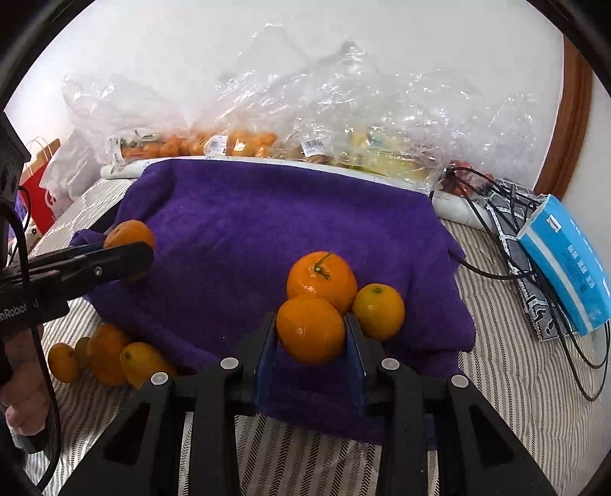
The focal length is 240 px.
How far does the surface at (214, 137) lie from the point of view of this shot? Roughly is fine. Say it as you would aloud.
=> Thirty-two centimetres
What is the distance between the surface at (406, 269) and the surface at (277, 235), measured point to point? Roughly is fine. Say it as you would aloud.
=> Twelve centimetres
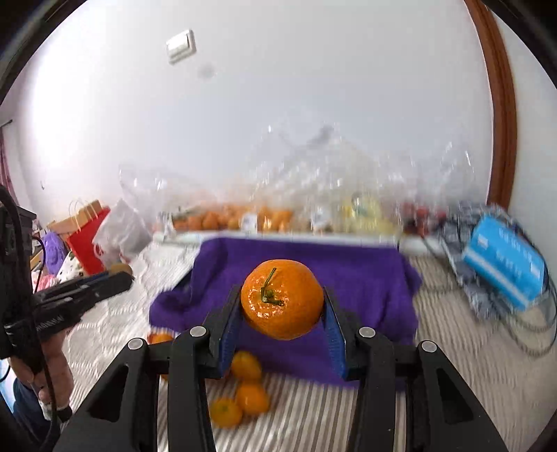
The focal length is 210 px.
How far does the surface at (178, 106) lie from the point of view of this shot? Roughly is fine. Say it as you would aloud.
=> Forty-five centimetres
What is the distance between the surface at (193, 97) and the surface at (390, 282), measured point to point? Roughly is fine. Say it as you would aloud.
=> Fifty-nine centimetres
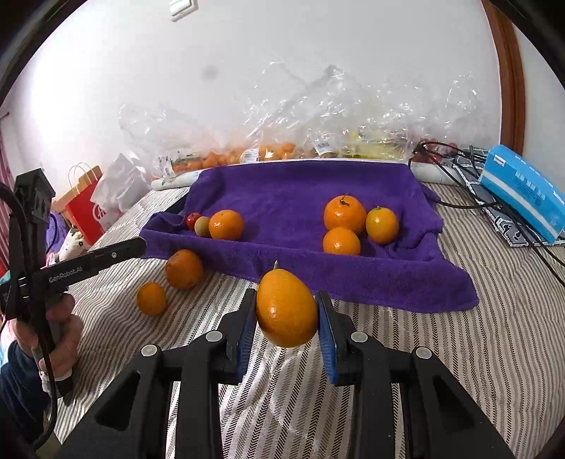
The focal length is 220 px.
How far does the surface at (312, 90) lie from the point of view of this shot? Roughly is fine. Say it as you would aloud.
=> Thirty-eight centimetres
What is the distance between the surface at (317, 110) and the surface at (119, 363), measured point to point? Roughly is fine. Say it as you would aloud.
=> Fifty centimetres
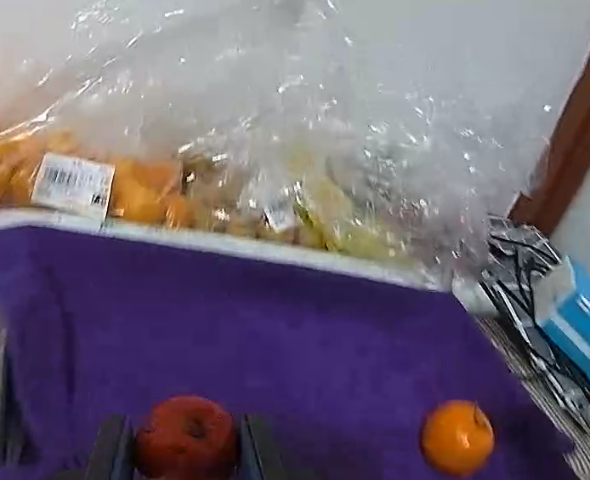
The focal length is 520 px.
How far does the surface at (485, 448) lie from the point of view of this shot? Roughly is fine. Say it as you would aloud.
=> Twenty-eight centimetres
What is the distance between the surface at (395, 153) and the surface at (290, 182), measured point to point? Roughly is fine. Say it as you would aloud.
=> Eleven centimetres
